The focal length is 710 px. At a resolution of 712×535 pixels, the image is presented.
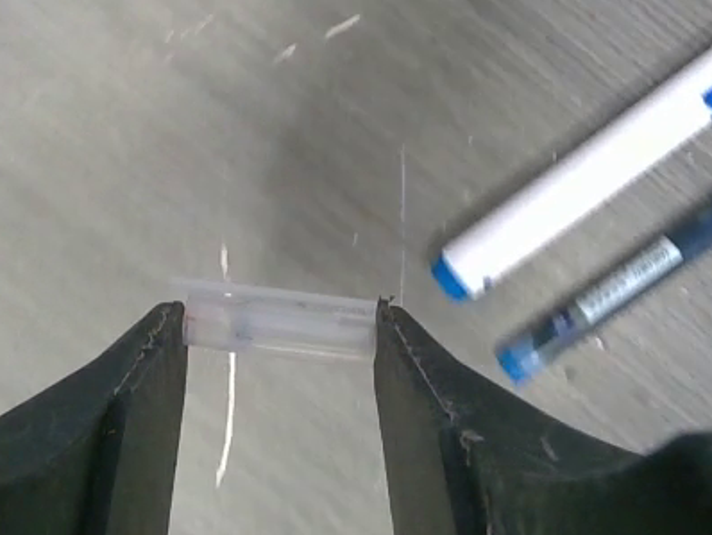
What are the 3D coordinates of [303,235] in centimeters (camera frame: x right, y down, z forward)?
(-1.6, -1.0, 20.9)

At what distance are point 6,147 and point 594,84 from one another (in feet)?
0.569

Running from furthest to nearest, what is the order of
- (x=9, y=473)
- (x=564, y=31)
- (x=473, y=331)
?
1. (x=473, y=331)
2. (x=564, y=31)
3. (x=9, y=473)

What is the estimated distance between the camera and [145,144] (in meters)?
0.204

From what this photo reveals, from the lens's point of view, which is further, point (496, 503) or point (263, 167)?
point (263, 167)

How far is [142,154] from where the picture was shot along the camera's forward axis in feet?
0.673

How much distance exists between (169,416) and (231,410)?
0.339ft

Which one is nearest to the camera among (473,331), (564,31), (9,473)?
(9,473)

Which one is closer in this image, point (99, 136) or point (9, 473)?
point (9, 473)

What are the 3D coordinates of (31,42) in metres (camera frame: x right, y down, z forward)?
(-0.097, -0.067, 0.198)

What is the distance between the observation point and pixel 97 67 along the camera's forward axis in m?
0.199

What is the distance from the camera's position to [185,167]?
20.5 cm

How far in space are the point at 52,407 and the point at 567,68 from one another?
16.0 cm

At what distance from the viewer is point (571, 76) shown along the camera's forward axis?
0.635 feet

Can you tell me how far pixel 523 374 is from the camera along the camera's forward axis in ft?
0.692

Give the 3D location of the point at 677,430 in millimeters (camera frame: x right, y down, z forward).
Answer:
(94, 48, 219)

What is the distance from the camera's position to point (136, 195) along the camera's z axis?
0.208 metres

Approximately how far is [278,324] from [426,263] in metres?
0.070

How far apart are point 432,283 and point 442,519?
0.425 ft

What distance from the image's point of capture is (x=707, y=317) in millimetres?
209

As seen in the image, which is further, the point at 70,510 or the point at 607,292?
the point at 607,292

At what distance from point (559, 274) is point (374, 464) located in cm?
8.2

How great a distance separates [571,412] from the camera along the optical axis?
219 mm
